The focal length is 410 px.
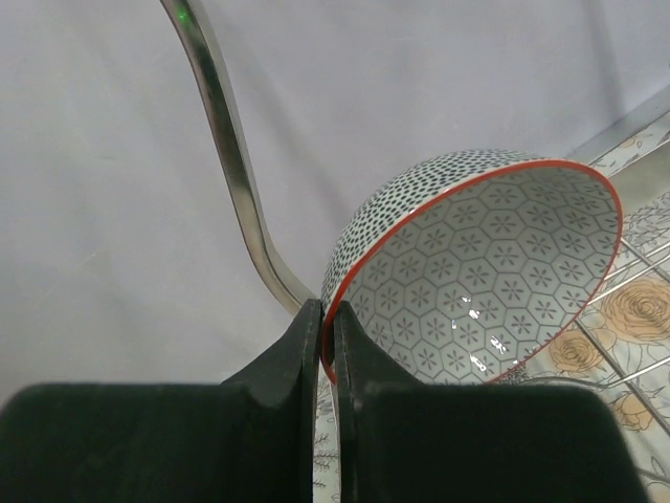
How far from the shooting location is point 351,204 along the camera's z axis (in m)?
0.315

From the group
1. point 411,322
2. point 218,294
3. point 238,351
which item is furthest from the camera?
point 238,351

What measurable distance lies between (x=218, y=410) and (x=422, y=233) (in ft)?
0.491

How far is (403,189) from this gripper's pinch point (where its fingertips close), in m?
0.053

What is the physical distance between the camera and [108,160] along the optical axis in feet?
0.857

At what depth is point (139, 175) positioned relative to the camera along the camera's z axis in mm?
270

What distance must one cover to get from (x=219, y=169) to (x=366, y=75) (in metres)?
0.116

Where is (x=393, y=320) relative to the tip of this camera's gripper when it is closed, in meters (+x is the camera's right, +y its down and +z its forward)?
(0.029, 0.009, 0.031)

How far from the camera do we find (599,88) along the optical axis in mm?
297

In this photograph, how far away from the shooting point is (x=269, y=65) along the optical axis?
24.8cm

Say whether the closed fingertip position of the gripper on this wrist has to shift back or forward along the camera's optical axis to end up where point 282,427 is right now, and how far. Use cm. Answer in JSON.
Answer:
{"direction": "back", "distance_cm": 10.3}

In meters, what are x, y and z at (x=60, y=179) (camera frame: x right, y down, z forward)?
(-0.181, -0.051, 0.262)

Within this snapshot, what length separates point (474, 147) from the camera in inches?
12.03

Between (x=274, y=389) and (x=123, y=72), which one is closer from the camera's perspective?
(x=274, y=389)

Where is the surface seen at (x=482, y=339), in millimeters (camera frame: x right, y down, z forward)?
(67, 37, 186)

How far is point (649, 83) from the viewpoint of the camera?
0.981ft

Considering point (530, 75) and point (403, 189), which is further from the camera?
point (530, 75)

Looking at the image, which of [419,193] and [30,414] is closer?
[30,414]

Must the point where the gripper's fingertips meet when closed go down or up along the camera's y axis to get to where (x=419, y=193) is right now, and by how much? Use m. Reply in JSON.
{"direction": "up", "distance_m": 0.037}

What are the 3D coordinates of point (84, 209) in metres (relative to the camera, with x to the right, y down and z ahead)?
(-0.173, -0.033, 0.275)

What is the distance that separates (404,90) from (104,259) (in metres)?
0.247

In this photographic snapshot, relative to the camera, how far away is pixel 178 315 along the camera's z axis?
1.116 feet

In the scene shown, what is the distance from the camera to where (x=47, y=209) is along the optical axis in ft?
0.889

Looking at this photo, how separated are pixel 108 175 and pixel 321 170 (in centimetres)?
14.3

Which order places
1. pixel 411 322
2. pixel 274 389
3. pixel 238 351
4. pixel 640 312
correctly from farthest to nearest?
pixel 238 351
pixel 640 312
pixel 411 322
pixel 274 389

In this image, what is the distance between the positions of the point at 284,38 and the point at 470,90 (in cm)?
13.1

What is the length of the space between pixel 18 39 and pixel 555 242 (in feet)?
0.954
